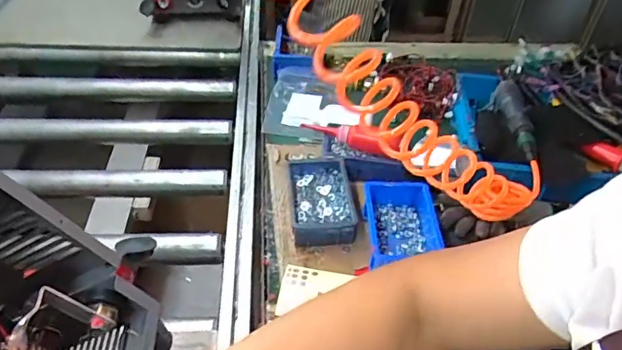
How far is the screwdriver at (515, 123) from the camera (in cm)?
86.3
